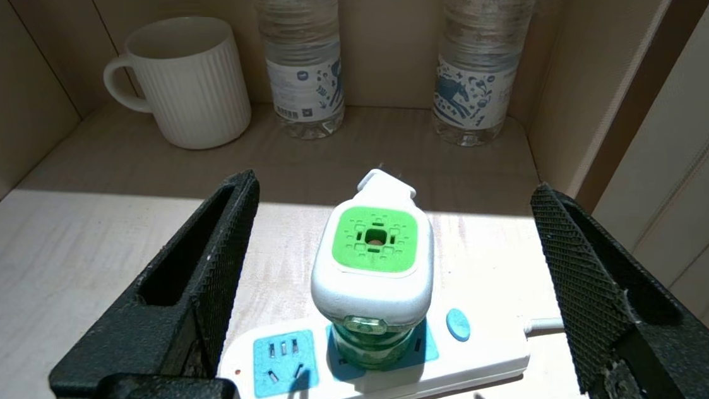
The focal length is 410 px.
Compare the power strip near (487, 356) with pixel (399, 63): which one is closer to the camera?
The power strip near (487, 356).
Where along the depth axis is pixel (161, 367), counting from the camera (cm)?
6.3 centimeters.
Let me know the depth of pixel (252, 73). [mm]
444 millimeters.
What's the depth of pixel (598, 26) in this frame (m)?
0.273 meters.
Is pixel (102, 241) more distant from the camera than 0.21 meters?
Yes.
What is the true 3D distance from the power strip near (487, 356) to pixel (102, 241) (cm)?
30.4 centimeters.
